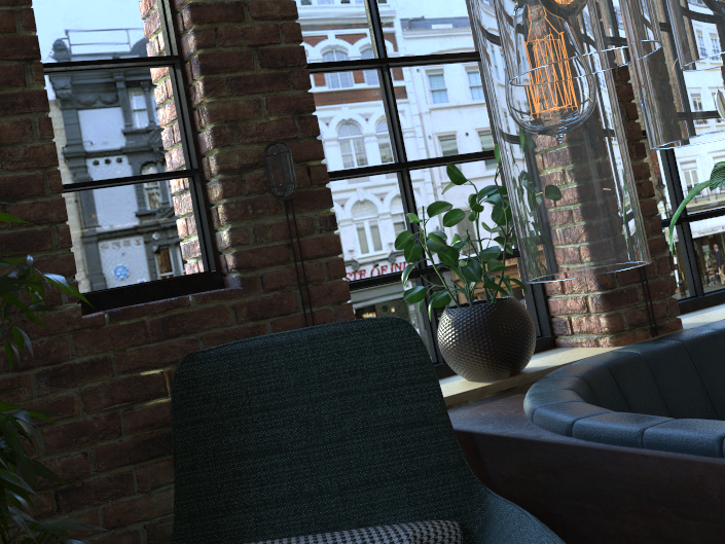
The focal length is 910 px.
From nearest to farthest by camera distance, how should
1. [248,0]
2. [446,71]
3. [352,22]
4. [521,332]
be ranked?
[248,0] → [521,332] → [352,22] → [446,71]

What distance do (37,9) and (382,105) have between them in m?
1.15

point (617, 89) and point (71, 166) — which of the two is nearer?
point (71, 166)

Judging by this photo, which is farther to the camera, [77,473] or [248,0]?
[248,0]

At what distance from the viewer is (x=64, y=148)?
2.21 metres

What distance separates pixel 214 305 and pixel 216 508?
0.50m

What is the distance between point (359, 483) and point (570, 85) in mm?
1569

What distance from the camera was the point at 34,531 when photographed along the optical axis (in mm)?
1704

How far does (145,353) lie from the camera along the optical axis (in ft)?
7.01

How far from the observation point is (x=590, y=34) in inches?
18.8

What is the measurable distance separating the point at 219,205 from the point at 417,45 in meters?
1.06

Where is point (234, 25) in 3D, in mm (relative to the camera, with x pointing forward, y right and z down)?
(2329, -334, -649)

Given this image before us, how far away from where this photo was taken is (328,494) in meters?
2.01

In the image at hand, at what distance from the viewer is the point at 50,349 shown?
6.62 feet

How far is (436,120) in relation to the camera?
9.91 ft

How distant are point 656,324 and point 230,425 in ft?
5.28

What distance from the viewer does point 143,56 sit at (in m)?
2.34

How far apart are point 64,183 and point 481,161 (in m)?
1.47

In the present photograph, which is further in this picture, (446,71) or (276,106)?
(446,71)

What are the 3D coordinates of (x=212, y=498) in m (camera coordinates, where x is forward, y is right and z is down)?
(2.01, -0.33, 0.50)

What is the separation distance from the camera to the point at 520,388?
8.79ft

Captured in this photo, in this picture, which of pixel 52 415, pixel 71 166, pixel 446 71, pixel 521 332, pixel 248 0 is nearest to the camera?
pixel 52 415

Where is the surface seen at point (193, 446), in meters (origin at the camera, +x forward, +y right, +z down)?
(2.03, -0.38, 0.39)
